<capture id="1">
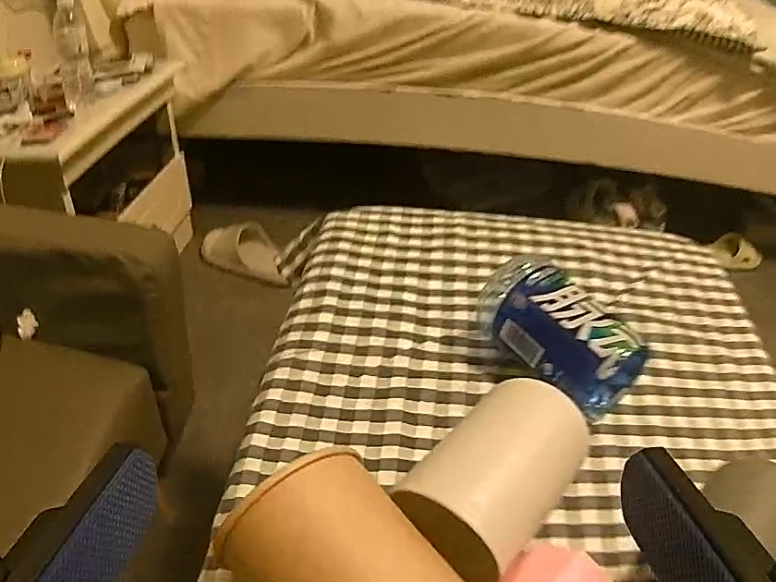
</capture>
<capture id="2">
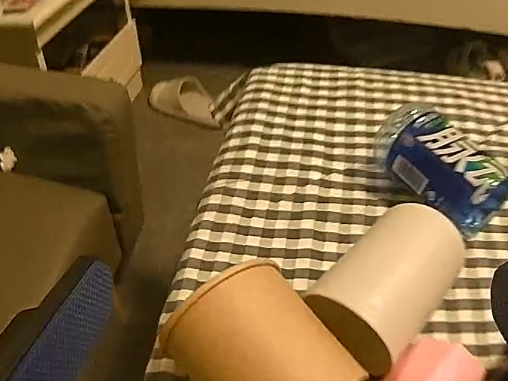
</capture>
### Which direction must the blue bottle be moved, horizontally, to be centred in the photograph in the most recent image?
left

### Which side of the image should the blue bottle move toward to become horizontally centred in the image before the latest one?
left

